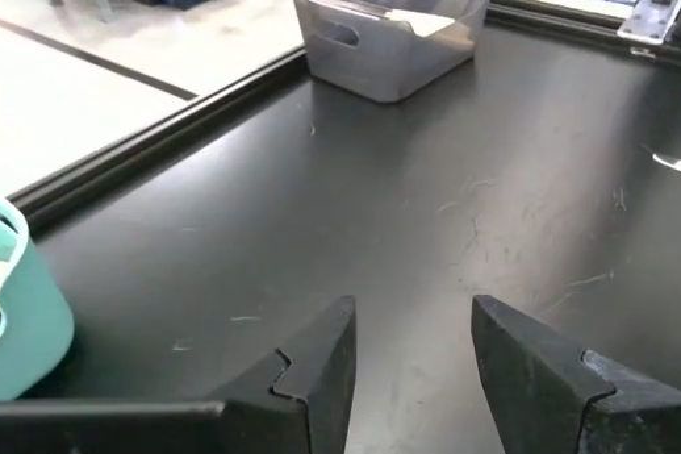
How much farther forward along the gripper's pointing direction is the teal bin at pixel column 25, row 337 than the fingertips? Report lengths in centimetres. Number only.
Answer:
8.0
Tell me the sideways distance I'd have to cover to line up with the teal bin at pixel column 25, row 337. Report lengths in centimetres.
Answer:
left by 18.2
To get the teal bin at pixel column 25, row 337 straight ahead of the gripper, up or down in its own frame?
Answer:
down
